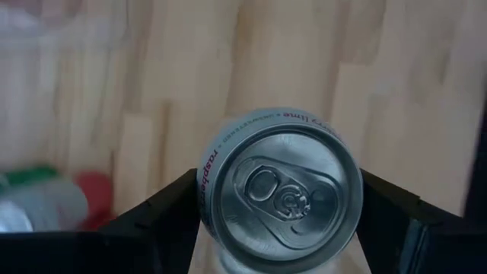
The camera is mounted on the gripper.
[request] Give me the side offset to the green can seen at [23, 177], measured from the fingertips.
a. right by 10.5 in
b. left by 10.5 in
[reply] b.
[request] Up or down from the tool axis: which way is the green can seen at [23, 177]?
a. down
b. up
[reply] a.
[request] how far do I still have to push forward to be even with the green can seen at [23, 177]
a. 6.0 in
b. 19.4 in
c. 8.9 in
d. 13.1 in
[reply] a.
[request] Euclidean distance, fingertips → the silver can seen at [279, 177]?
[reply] 0.6 in
